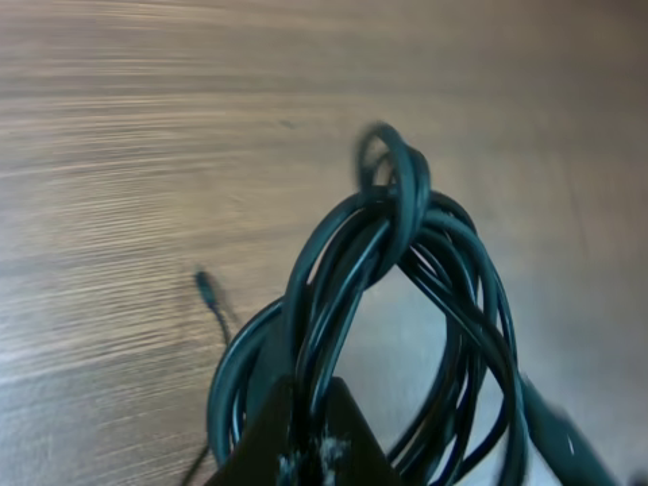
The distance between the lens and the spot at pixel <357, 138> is twelve inches.
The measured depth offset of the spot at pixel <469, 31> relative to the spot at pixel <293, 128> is three inches.
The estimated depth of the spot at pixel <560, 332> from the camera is thirteen inches.
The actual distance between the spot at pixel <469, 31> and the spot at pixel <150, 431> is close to fifteen inches.
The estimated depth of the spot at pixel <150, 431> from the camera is nine inches.
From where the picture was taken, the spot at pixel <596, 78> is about seventeen inches away.
